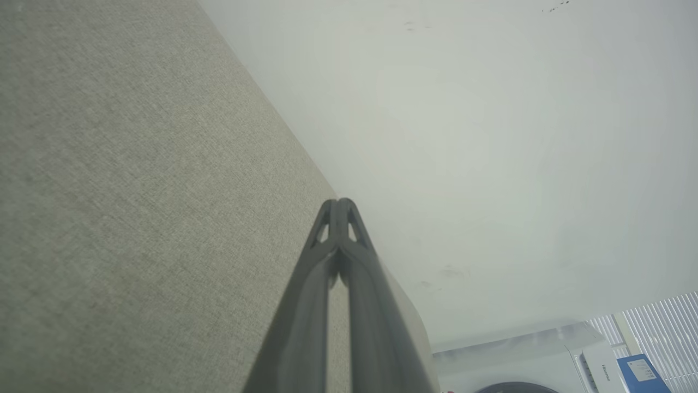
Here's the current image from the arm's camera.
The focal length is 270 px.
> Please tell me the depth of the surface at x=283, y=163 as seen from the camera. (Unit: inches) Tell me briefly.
The surface at x=283, y=163 appears at a camera distance of 8.4 in.
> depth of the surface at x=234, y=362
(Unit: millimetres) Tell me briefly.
Along the camera's viewing axis, the surface at x=234, y=362 is 119 mm out.
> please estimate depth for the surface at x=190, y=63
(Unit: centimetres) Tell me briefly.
The distance between the lens and the surface at x=190, y=63 is 17.5 cm.
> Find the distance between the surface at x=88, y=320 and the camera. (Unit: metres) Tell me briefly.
Seen from the camera, the surface at x=88, y=320 lies at a depth of 0.085 m.
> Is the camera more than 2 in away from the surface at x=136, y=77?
yep
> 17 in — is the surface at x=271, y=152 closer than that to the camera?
yep
